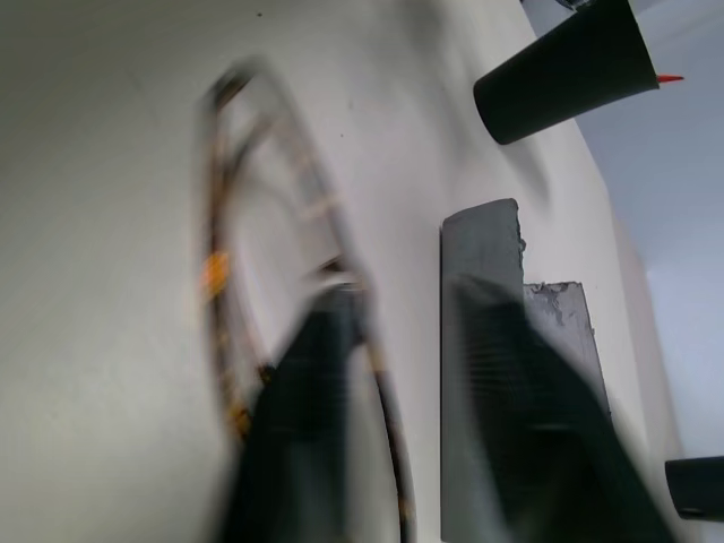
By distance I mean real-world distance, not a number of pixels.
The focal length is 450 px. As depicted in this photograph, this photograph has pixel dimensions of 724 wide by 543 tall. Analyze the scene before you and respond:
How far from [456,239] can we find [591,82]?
183mm

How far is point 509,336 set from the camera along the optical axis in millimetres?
72

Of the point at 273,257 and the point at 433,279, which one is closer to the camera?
the point at 273,257

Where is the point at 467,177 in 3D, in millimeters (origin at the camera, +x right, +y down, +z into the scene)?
(73, -64, 307)

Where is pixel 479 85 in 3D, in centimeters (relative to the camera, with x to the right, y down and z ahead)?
(9.8, -15.3, 36.9)

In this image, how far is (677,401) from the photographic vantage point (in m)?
0.740

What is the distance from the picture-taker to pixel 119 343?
0.349ft

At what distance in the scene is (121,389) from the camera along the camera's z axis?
0.104 meters

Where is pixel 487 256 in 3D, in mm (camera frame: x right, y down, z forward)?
(64, -7, 228)

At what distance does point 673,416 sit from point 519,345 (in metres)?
0.824

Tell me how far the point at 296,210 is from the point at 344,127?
0.206 ft

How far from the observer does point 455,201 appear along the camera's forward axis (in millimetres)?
281

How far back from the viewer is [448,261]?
0.241m

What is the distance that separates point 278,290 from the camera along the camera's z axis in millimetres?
149

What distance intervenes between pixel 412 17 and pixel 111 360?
1.010 ft

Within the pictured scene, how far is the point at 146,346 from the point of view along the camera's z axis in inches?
4.34

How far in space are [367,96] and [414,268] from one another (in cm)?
9.4

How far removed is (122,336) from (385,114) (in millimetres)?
184

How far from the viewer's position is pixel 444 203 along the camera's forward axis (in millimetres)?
269
